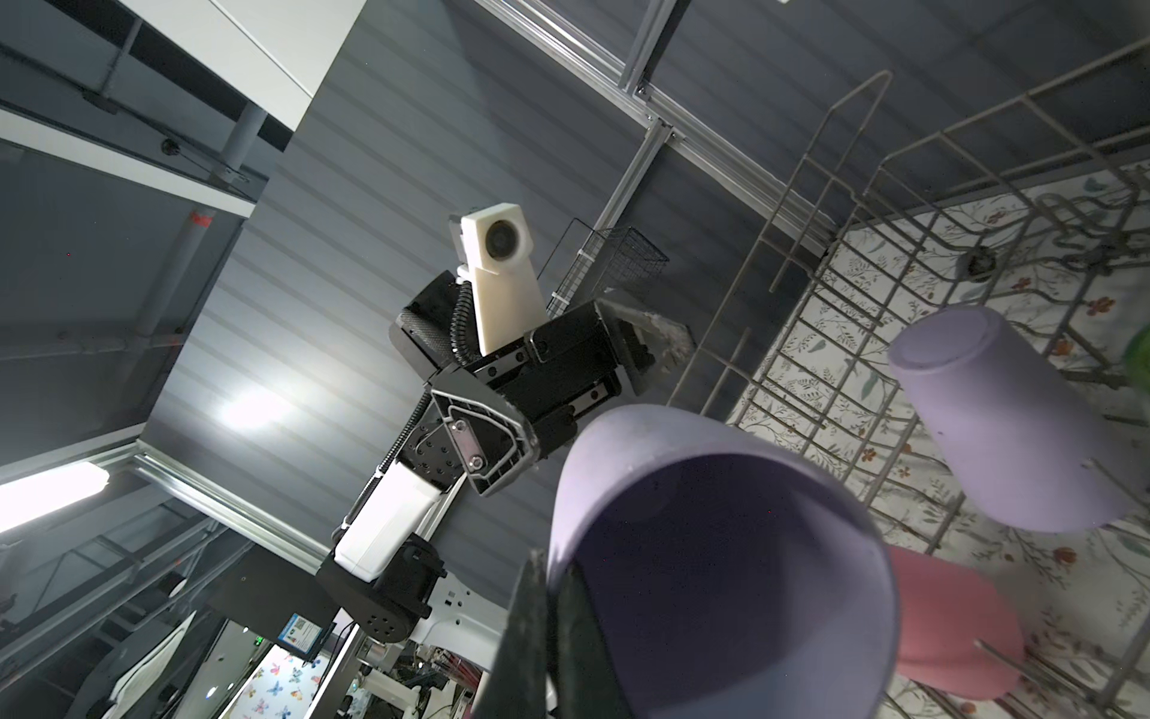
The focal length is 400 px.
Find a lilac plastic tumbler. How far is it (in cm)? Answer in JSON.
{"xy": [708, 595], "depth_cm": 12.4}
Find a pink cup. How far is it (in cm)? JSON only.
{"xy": [956, 610], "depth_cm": 24.1}
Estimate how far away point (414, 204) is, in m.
0.749
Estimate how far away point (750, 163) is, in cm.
74.4
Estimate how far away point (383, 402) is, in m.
0.779
